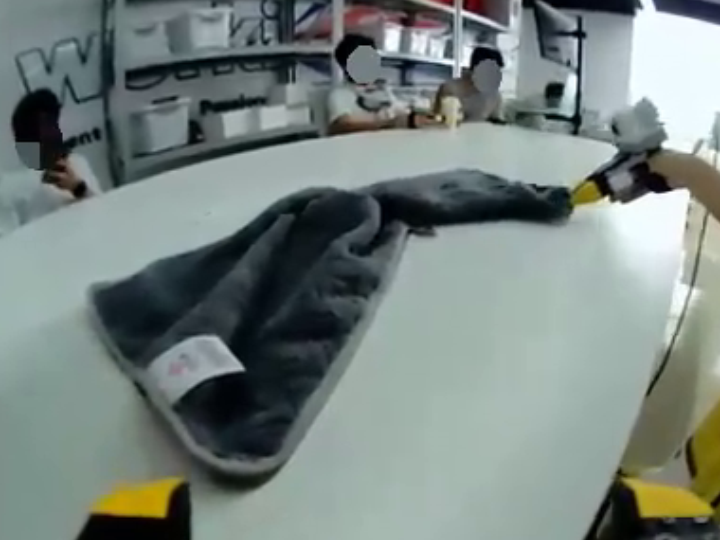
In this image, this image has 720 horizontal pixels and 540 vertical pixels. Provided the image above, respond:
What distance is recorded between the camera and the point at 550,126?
209.7 cm

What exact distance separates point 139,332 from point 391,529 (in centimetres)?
24.5

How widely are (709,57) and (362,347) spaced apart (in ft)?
20.901

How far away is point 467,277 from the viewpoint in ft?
1.178

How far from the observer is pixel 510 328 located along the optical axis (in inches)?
11.10

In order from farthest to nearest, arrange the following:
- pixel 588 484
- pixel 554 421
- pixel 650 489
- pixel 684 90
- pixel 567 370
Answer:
pixel 684 90 → pixel 567 370 → pixel 554 421 → pixel 588 484 → pixel 650 489

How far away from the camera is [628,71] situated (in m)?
4.252

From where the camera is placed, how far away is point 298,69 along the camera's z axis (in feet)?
9.847

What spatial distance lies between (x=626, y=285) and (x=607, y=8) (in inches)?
246.69

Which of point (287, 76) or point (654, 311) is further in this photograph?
point (287, 76)

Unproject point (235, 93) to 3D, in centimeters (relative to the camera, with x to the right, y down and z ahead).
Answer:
(-98.4, -134.9, 275.8)

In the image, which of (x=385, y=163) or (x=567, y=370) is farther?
(x=385, y=163)

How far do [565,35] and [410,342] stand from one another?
2394 mm

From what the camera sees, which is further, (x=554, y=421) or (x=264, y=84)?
(x=264, y=84)

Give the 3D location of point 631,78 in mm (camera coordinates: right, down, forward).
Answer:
(3726, -2888, 4255)

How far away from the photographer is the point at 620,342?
25.3cm

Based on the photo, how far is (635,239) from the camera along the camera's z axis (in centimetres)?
44.1

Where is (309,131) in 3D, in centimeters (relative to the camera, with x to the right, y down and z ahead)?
(-37.6, -98.1, 271.5)

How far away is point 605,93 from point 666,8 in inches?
70.32

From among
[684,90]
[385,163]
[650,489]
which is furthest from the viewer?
[684,90]

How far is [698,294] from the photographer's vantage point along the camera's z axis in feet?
6.003

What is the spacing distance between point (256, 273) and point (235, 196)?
406 mm

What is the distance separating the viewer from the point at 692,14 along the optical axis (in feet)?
10.469
